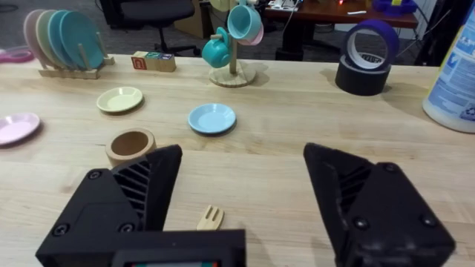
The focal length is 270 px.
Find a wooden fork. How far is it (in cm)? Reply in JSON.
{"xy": [211, 219], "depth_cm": 31.5}
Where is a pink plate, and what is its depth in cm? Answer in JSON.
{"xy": [20, 123], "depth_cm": 45.0}
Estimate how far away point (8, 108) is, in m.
0.491
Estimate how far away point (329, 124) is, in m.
0.455
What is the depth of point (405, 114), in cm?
47.8
